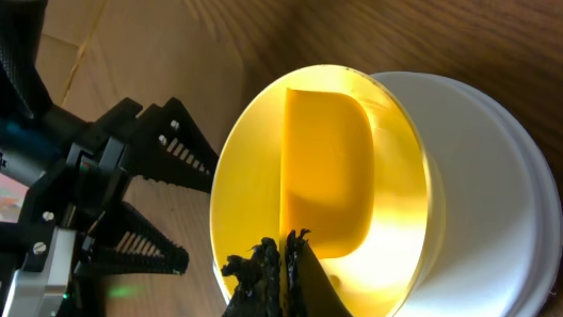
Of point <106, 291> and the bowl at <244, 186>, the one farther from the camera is point <106, 291>.
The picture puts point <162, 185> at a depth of 40 centimeters.
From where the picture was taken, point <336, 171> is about 10 centimeters away.
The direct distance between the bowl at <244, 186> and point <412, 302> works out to 10 centimeters.
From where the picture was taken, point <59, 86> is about 80 centimeters away.
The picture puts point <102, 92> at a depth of 62 centimeters.
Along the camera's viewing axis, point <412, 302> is 15 centimeters out.
